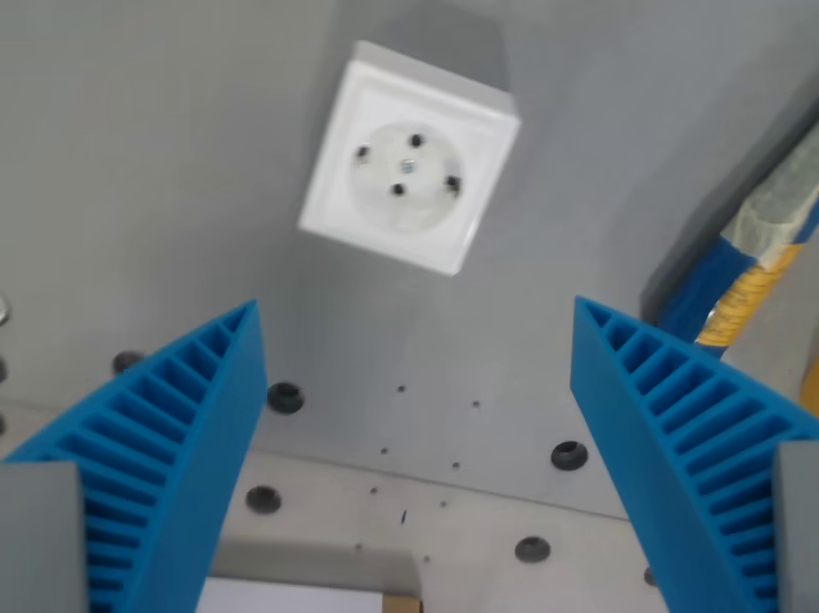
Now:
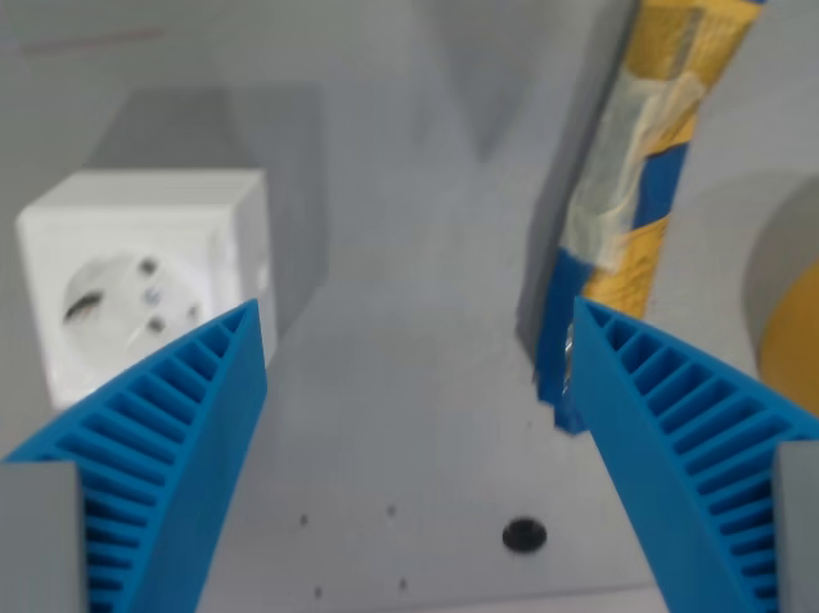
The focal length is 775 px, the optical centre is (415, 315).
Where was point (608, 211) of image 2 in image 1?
[784, 223]
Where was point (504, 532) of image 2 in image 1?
[554, 450]
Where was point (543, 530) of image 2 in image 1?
[585, 456]
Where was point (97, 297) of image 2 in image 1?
[369, 151]
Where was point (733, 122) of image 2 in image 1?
out of view
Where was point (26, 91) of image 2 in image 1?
out of view
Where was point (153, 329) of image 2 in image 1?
[397, 193]
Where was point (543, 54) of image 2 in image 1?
[764, 85]
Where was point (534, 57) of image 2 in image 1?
[757, 84]
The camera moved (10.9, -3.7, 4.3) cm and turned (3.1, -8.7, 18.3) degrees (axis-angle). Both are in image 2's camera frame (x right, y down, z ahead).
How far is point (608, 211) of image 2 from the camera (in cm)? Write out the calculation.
Match in image 1: (784, 223)
Lens distortion: small
Corrected for the turn = (784, 223) rotated by (-3.1, 8.7, -18.3) degrees = (888, 120)
Disparity in x = 888 - 608 = 280 px
Pixels from centre = 888 - 415 = 473 px
Depth = (focal length × move right - pixels from centre × move ahead) / disparity = (775 × 10.9 - 473 × 4.3) / 280 = (8447.5 - 2033.9) / 280 = 6413.6 / 280 = 22.9 cm
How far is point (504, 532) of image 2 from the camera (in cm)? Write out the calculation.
Match in image 1: (554, 450)
Lens distortion: small
Corrected for the turn = (554, 450) rotated by (-3.1, 8.7, -18.3) degrees = (725, 427)
Disparity in x = 725 - 504 = 221 px
Pixels from centre = 725 - 415 = 310 px
Depth = (focal length × move right - pixels from centre × move ahead) / disparity = (775 × 10.9 - 310 × 4.3) / 221 = (8447.5 - 1333) / 221 = 7114.5 / 221 = 32.2 cm
